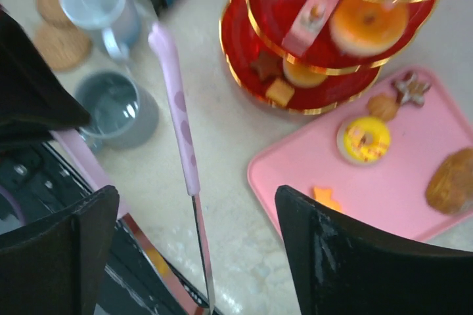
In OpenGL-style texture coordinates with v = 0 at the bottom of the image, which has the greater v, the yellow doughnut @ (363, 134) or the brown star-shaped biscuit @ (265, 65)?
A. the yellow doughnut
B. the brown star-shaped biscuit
B.
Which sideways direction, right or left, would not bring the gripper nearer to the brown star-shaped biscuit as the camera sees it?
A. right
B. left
B.
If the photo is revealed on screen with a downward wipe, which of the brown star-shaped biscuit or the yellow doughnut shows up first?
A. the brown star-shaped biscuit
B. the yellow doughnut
A.
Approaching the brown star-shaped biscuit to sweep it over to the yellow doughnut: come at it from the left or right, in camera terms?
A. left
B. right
A.
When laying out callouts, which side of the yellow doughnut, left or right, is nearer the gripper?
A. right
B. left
B.
